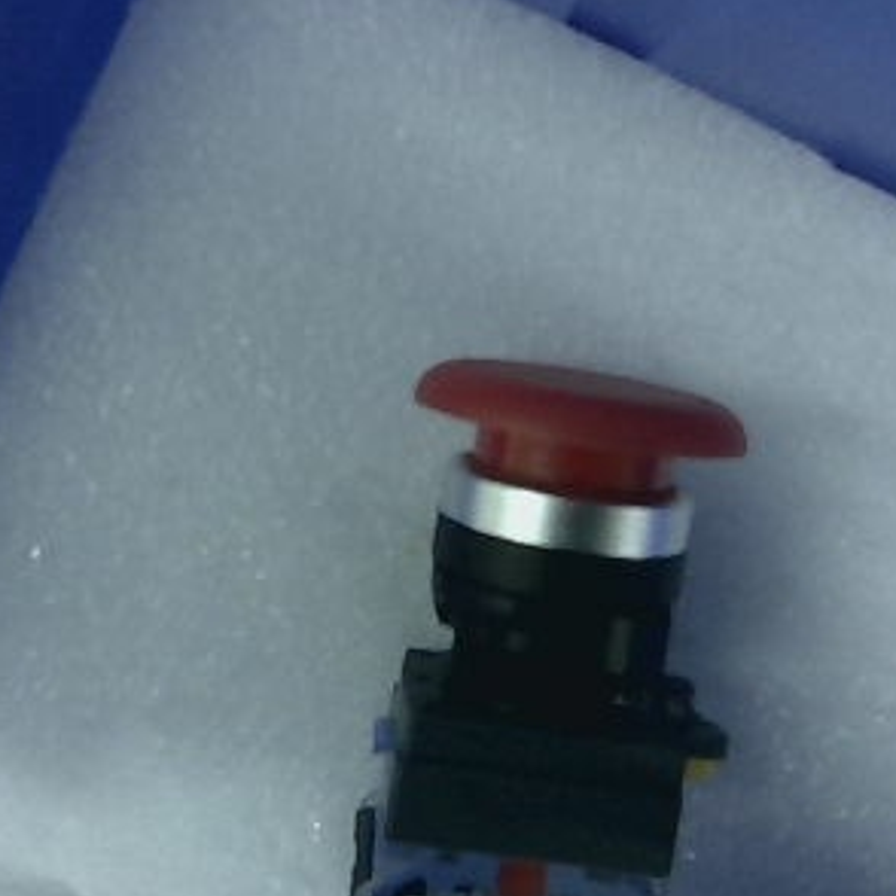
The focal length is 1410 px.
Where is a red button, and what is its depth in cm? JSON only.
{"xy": [562, 428], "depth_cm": 15.3}
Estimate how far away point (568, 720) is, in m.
0.16
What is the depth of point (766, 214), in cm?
18.1
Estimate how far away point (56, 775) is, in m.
0.19
